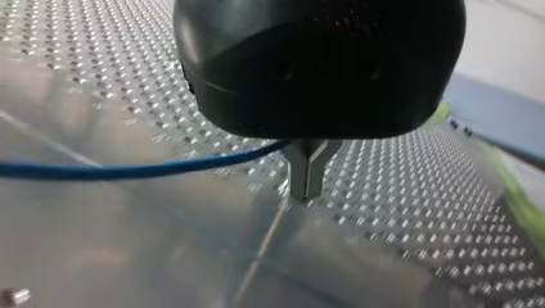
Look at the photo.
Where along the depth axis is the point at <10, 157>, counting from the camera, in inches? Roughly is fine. The depth is 6 in.
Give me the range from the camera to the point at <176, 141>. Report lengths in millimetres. It's roughly 226 mm from the lens.
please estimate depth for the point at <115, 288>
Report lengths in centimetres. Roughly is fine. Around 12 cm.
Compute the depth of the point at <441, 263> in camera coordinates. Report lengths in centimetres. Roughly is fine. Depth: 23 cm.
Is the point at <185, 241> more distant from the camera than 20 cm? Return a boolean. false
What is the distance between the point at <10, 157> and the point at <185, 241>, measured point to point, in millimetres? Estimated: 78 mm.
